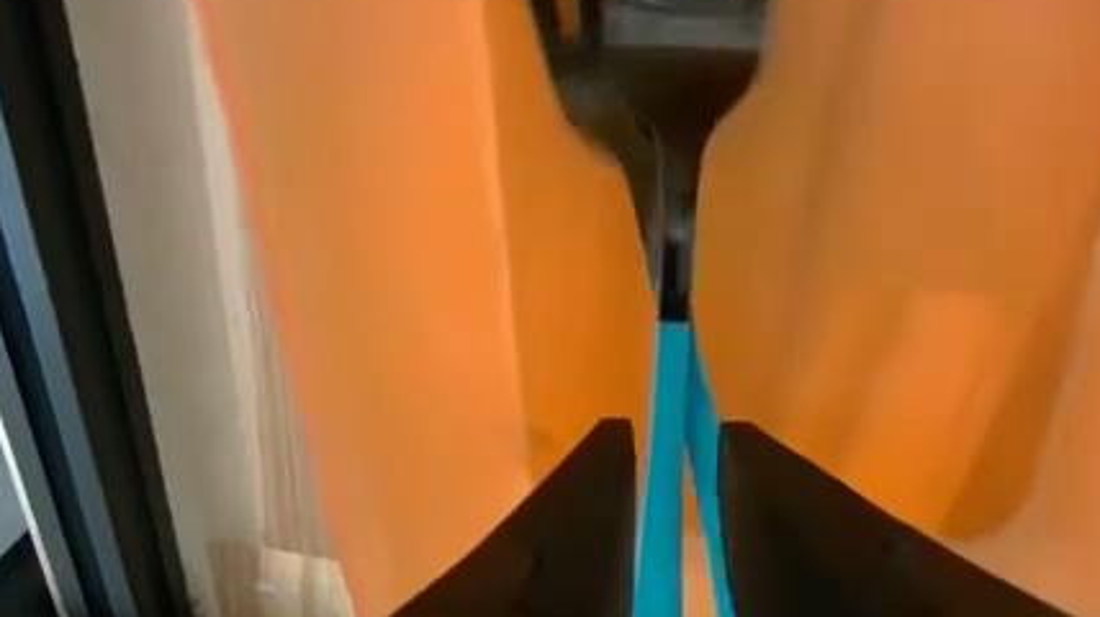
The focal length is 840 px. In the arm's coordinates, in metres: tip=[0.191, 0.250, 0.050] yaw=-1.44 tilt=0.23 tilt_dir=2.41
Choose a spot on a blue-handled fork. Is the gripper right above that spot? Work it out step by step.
Blue-handled fork: pixel (664, 224)
Where the gripper would land: (690, 378)
Error right in the picture ~ -0.007 m
Error up in the picture ~ 0.015 m
Picture right, in the arm's axes = (cos(yaw), sin(yaw)) = (cos(-1.44), sin(-1.44)) = (0.130, -0.991)
Picture up, in the arm's axes = (-sin(yaw), cos(yaw)) = (0.991, 0.130)
Move = error right * picture right + error up * picture up = -0.007 * (0.130, -0.991) + 0.015 * (0.991, 0.130) = (0.014, 0.009) m
Target = tip + move = (0.191, 0.250) + (0.014, 0.009) = (0.205, 0.259) m
Length of the move = sqrt(0.014**2 + 0.009**2) = 0.017 m
Lined up (within 0.02 m)? 0.017 < 0.02, so yes
